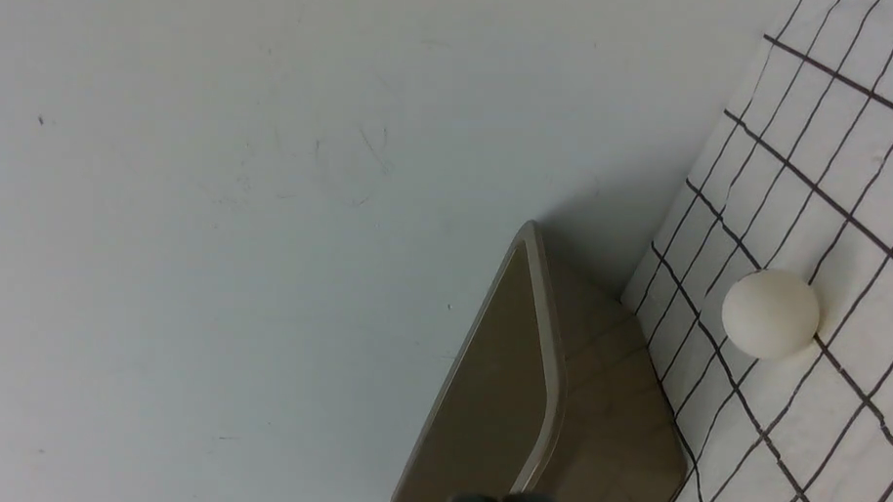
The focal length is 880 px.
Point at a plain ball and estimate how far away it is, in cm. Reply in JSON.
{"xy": [771, 312], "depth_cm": 38.8}
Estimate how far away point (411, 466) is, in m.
0.70
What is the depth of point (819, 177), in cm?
43.8
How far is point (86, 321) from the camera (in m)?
0.63
